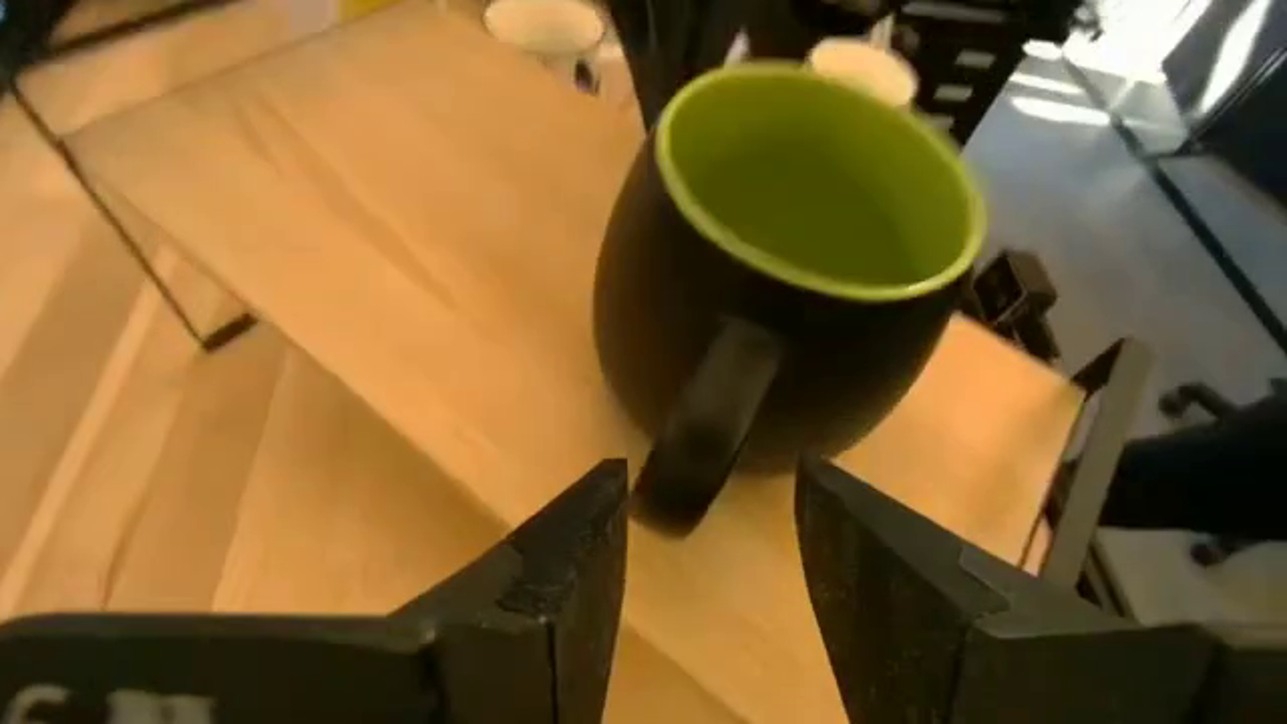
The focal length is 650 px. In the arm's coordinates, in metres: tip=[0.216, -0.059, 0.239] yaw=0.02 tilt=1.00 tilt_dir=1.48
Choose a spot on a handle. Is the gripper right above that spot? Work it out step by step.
Handle: at (698, 443)
Going straight down, the gripper lands at: (626, 644)
Gap right in the picture ~ 0.004 m
Gap up in the picture ~ 0.022 m
Picture right, in the arm's axes = (cos(yaw), sin(yaw)) = (cos(0.02), sin(0.02)) = (1.000, 0.020)
Picture up, in the arm's axes = (-sin(yaw), cos(yaw)) = (-0.020, 1.000)
Move = gap right * picture right + gap up * picture up = 0.004 * (1.000, 0.020) + 0.022 * (-0.020, 1.000) = (0.004, 0.022) m
Goal = tip + move = (0.216, -0.059) + (0.004, 0.022) = (0.220, -0.037) m
Length of the move = sqrt(0.004**2 + 0.022**2) = 0.022 m
Lined up (within 0.02 m)? 0.022 >= 0.02, so no
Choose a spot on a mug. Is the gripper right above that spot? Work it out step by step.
Mug: at (807, 318)
Going straight down, the gripper lands at: (626, 644)
Gap right in the picture ~ 0.028 m
Gap up in the picture ~ 0.049 m
Picture right, in the arm's axes = (cos(yaw), sin(yaw)) = (cos(0.02), sin(0.02)) = (1.000, 0.020)
Picture up, in the arm's axes = (-sin(yaw), cos(yaw)) = (-0.020, 1.000)
Move = gap right * picture right + gap up * picture up = 0.028 * (1.000, 0.020) + 0.049 * (-0.020, 1.000) = (0.027, 0.050) m
Goal = tip + move = (0.216, -0.059) + (0.027, 0.050) = (0.243, -0.009) m
Length of the move = sqrt(0.027**2 + 0.050**2) = 0.057 m
Lined up (within 0.02 m)? 0.057 >= 0.02, so no
